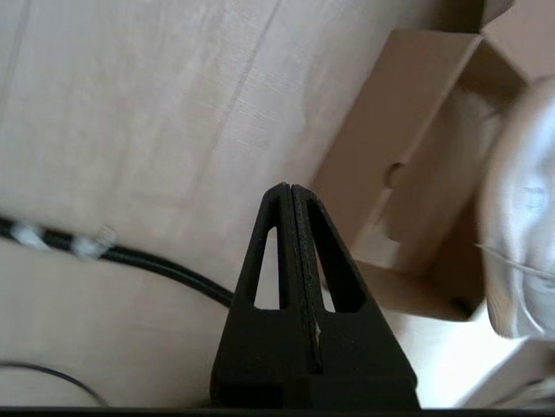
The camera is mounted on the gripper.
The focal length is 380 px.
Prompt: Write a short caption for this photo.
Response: A black gripper points down at a pale floor near an open box.

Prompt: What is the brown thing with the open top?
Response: It is an open cardboard box.

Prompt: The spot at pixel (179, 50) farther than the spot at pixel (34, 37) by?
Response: By about 2.1 inches.

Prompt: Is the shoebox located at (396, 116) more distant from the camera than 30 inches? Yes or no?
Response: no

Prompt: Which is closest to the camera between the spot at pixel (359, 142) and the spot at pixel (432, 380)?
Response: That's the spot at pixel (359, 142).

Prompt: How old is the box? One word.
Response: Unknown

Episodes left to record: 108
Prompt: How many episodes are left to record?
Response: There are 108 episodes left to record.

